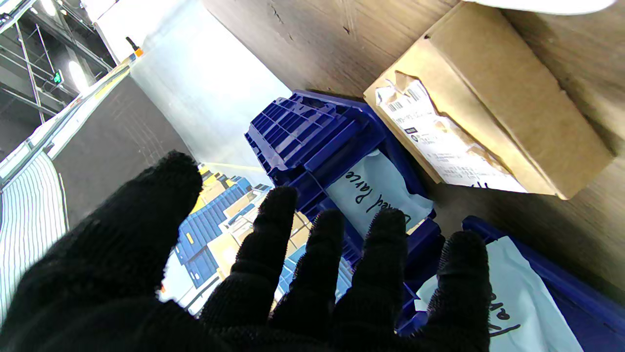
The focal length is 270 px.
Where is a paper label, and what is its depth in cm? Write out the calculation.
Location: (456, 157)
Edges: (387, 86), (487, 188)
Apparent size = sqrt((487 - 387)^2 + (188 - 86)^2) = 143 px
Real size ≈ 9.5 cm
Depth = focal length * real size / apparent size = 270 * 9.5 / 143 = 17.9 cm
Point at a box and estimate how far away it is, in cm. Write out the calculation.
Location: (471, 104)
Edges: (419, 39), (547, 194)
Apparent size = sqrt((547 - 419)^2 + (194 - 39)^2) = 201 px
Real size ≈ 10.1 cm
Depth = focal length * real size / apparent size = 270 * 10.1 / 201 = 13.6 cm
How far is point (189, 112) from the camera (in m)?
0.803
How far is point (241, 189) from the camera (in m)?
0.651
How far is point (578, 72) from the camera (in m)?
0.113
